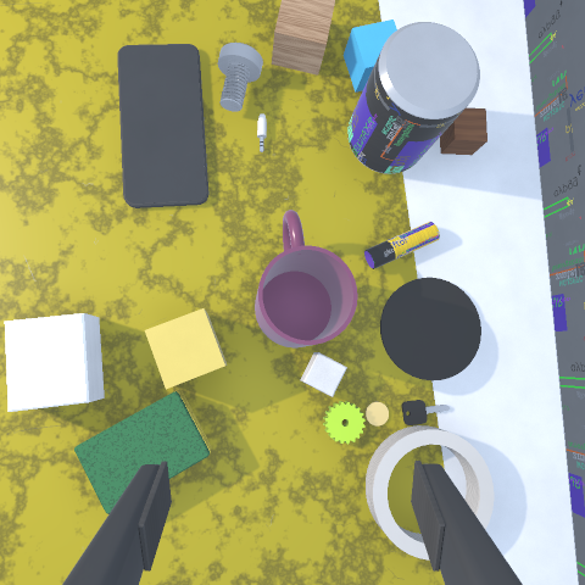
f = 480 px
Relative to the gripper, is the spot at (x=26, y=211) on the left? Reply YES or NO.
YES.

Is the mug less than 50 cm from where the fingers end? Reply YES or NO.
YES.

By how much should the gripper move forward to bring its tips level with the roll of tape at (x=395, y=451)? Reply in plain English.
Along where the gripper points, the separation between its tips and the roll of tape is 21.2 cm.

how far is the block seen at (x=53, y=361) away from the gripper tips
Reply in plain English.
The gap from the gripper tips to the block seen at (x=53, y=361) is around 27.9 cm.

left or right of the jaws: the gear
Reply in plain English.
In the photo, the gear is found to the right of the gripper.

